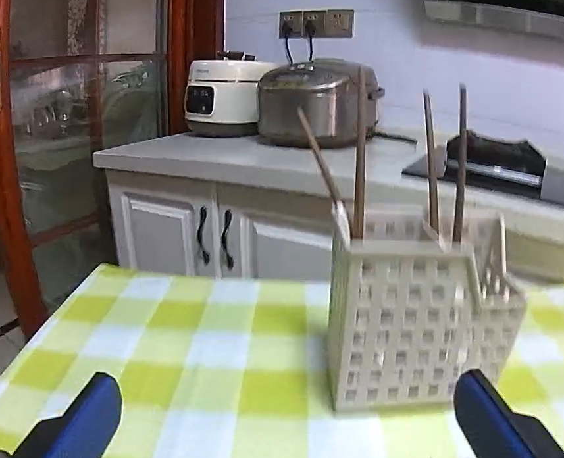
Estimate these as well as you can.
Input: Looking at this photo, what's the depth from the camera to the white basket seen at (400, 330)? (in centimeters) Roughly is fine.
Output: 27
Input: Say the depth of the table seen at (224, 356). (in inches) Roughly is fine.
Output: 15
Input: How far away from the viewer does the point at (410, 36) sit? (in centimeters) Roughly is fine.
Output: 107
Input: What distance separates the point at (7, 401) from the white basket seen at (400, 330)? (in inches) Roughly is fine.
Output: 14
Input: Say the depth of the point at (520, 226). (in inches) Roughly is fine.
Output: 21
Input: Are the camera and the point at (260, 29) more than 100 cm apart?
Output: Yes.
